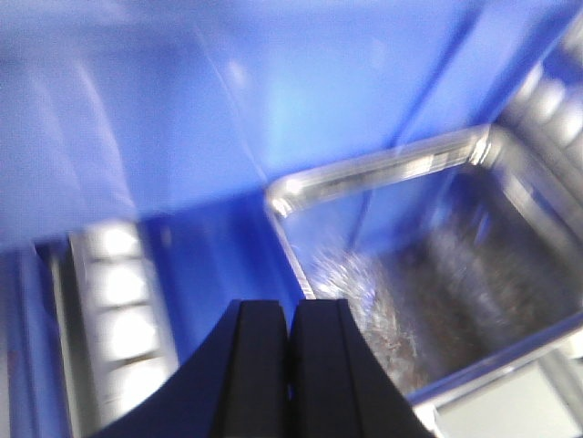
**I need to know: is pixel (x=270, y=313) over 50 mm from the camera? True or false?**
true

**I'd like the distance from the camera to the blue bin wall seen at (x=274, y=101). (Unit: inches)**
10.7 in

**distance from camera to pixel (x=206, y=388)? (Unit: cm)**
8.3 cm

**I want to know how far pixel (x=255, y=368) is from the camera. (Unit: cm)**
9.2 cm

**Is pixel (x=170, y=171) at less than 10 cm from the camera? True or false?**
false

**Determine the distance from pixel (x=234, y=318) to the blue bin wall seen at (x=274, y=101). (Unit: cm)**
18.4 cm

